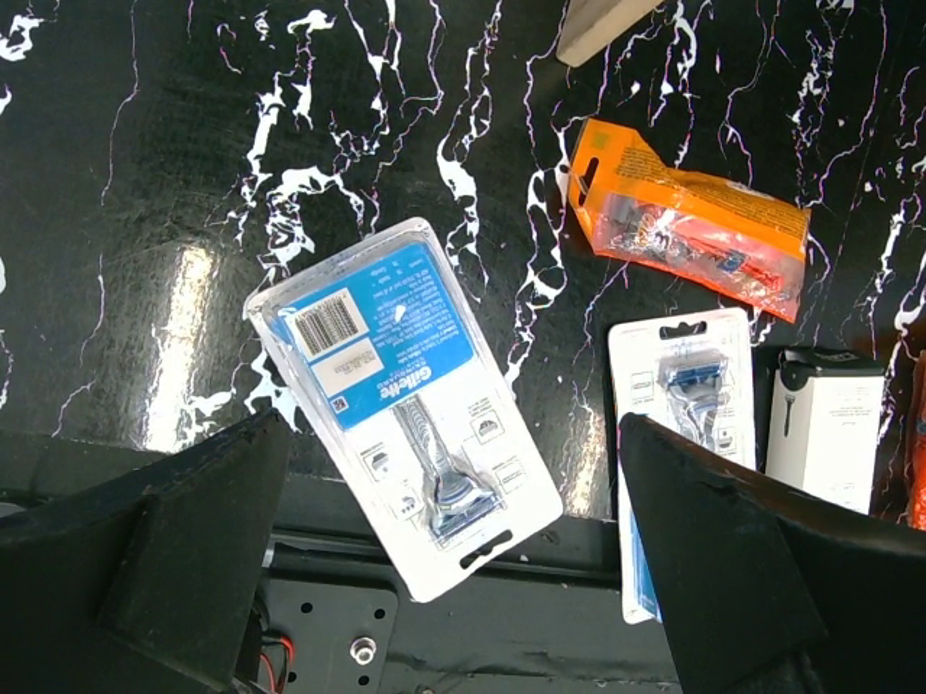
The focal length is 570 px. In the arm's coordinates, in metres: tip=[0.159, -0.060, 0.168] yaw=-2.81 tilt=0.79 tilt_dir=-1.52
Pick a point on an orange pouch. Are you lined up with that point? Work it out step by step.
Orange pouch: pixel (687, 217)
Where the gripper would land if lowered vertically: (385, 359)
Offset right in the image ~ 0.167 m
Offset up in the image ~ 0.077 m
Image right, in the arm's axes = (cos(yaw), sin(yaw)) = (cos(-2.81), sin(-2.81)) = (-0.946, -0.326)
Image up, in the arm's axes = (-sin(yaw), cos(yaw)) = (0.326, -0.946)
Move = offset right * image right + offset up * image up = 0.167 * (-0.946, -0.326) + 0.077 * (0.326, -0.946) = (-0.133, -0.127) m
Target = tip + move = (0.159, -0.060) + (-0.133, -0.127) = (0.026, -0.187) m
Length of the move = sqrt((-0.133)**2 + (-0.127)**2) = 0.184 m
Lined up (within 0.02 m)? 0.184 >= 0.02, so no
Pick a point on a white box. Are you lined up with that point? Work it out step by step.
White box: pixel (825, 427)
Where the gripper would land if lowered vertically: (385, 359)
Offset right in the image ~ 0.272 m
Offset up in the image ~ -0.047 m
Image right, in the arm's axes = (cos(yaw), sin(yaw)) = (cos(-2.81), sin(-2.81)) = (-0.946, -0.326)
Image up, in the arm's axes = (-sin(yaw), cos(yaw)) = (0.326, -0.946)
Move = offset right * image right + offset up * image up = 0.272 * (-0.946, -0.326) + (-0.047) * (0.326, -0.946) = (-0.273, -0.044) m
Target = tip + move = (0.159, -0.060) + (-0.273, -0.044) = (-0.114, -0.104) m
Length of the move = sqrt((-0.273)**2 + (-0.044)**2) = 0.277 m
Lined up (within 0.02 m)? 0.277 >= 0.02, so no
